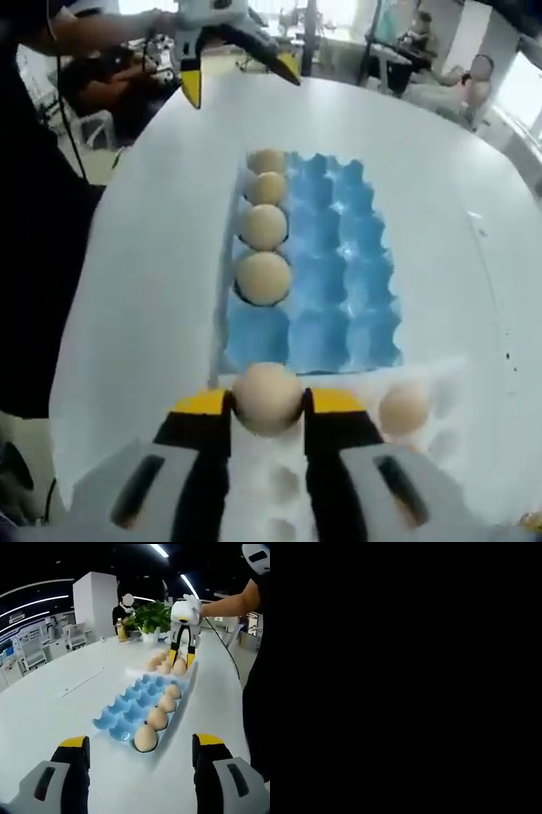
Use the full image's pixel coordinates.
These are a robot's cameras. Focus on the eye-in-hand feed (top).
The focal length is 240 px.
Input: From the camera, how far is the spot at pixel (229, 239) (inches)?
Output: 9.2 in
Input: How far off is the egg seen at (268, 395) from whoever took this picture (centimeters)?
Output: 9.3 cm
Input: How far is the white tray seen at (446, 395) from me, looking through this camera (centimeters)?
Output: 15.0 cm
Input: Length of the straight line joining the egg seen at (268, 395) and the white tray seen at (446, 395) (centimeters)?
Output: 18.1 cm
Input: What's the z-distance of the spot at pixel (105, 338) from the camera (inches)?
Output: 7.2 in
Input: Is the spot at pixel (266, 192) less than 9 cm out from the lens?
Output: no
